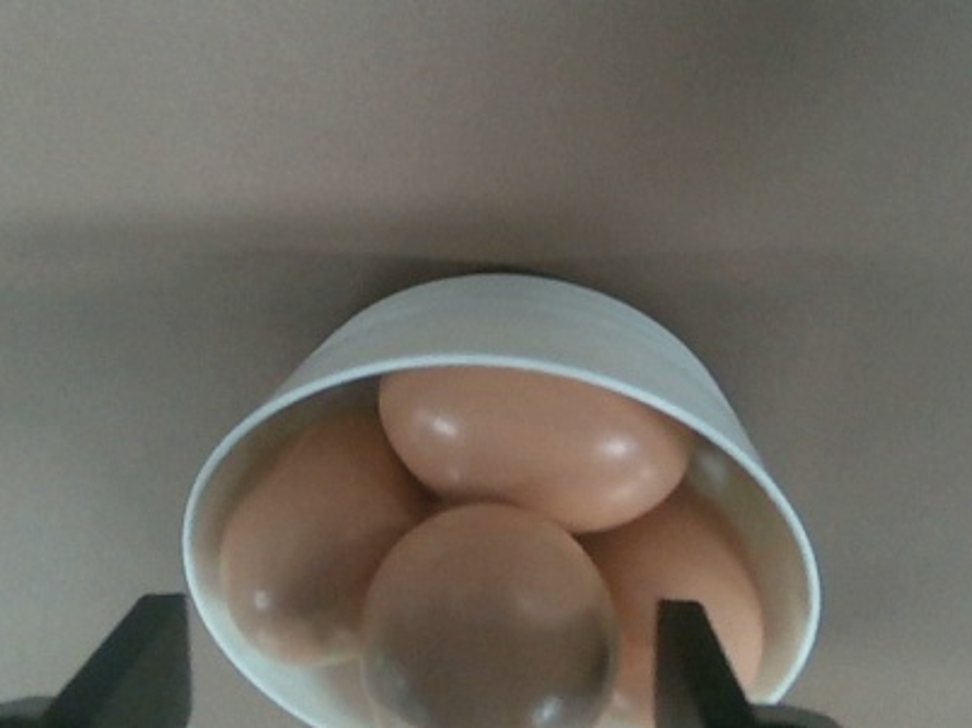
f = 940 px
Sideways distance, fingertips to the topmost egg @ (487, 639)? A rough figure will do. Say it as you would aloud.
Ten millimetres to the right

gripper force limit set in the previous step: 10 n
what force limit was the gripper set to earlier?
10 n

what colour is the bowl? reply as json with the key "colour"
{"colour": "white"}

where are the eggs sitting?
in the bowl

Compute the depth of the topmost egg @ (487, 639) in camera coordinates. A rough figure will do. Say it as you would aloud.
One hundred forty millimetres

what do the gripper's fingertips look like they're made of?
they look like dark rubber or plastic.

